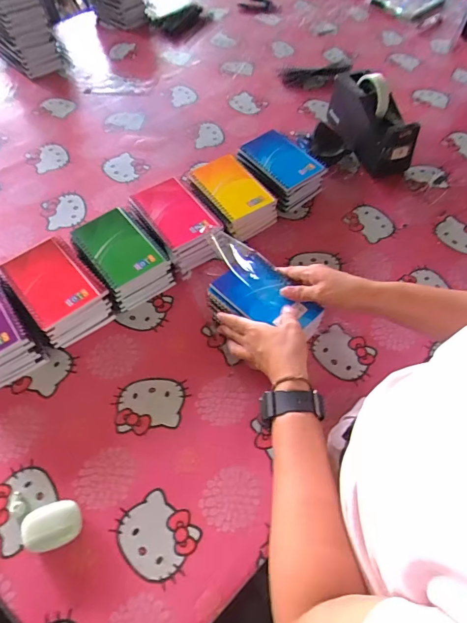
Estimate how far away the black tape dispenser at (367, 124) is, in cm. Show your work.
Opposite edges: (336, 78), (409, 166)
True span ≈ 21.5 cm
Span in pixels = √((409 - 336)² + (166 - 78)²) = 114 px
Focal length ≈ 390 px
Depth = focal length × true span / span in pixels = 390 × 21.5 / 114 = 73.6 cm
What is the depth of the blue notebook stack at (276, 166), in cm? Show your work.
Opposite edges: (258, 136), (310, 199)
True span ≈ 14.4 cm
Span in pixels = √((310 - 258)² + (199 - 136)²) = 82 px
Depth = focal length × true span / span in pixels = 390 × 14.4 / 82 = 68.5 cm
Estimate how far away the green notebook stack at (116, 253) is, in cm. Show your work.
Opposite edges: (95, 218), (153, 298)
True span ≈ 14.5 cm
Span in pixels = √((153 - 95)² + (298 - 218)²) = 99 px
Depth = focal length × true span / span in pixels = 390 × 14.5 / 99 = 57.1 cm
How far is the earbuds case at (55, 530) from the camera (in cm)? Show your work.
Opposite edges: (20, 525), (82, 525)
True span ≈ 6.6 cm
Span in pixels = 82 - 20 = 62 px
Depth = focal length × true span / span in pixels = 390 × 6.6 / 62 = 41.5 cm
